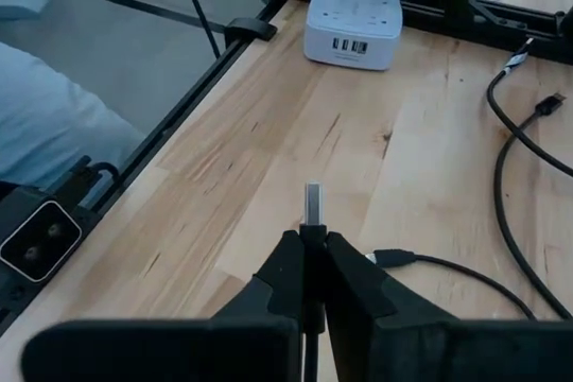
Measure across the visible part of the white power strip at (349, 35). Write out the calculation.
Real size ≈ 9.5 cm
Edge pixels: (305, 35), (399, 35)
Size in the image = 399 - 305 = 94 px
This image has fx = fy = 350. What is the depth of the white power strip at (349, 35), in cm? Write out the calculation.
Distance = focal length · real size / size in the image = 350 · 9.5 / 94 = 35.4 cm
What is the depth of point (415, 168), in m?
0.299
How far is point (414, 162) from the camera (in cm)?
30.3
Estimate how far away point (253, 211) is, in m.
0.269
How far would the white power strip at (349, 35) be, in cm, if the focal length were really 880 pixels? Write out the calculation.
Distance = focal length · real size / size in the image = 880 · 9.5 / 94 = 88.9 cm
